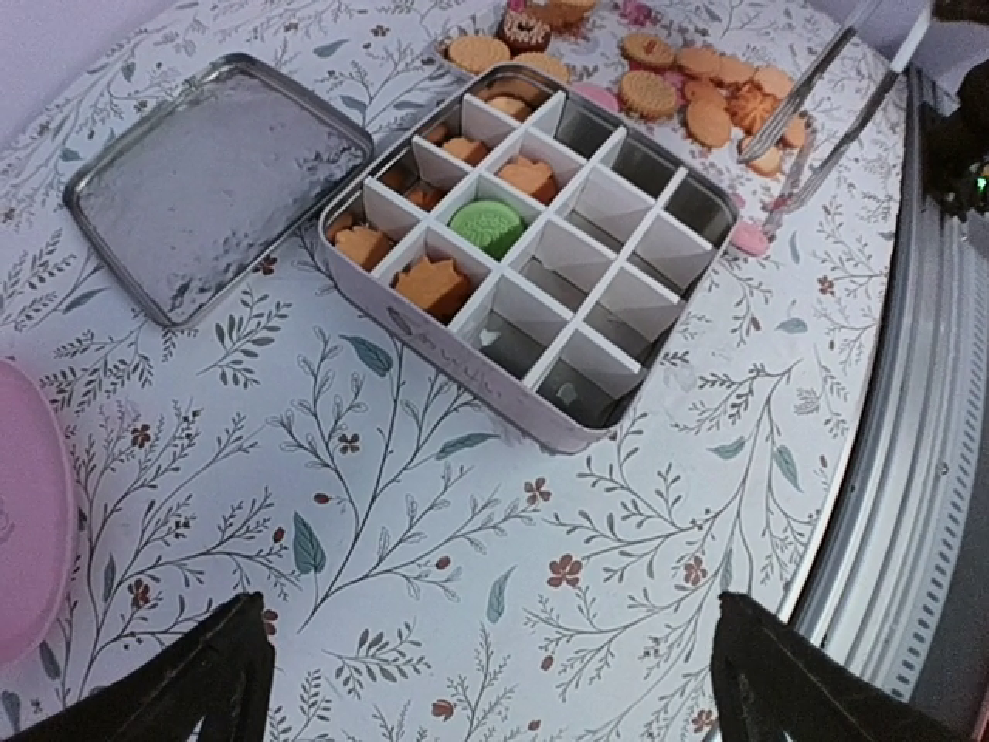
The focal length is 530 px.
Q: If the lid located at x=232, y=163 were removed, would the number of items to the left of the gripper, from the camera's view, go down?
A: Yes
Q: Which of the green cookie or the lid could be slid left, as the camera sees it, without getting any closer to the other?
A: The lid
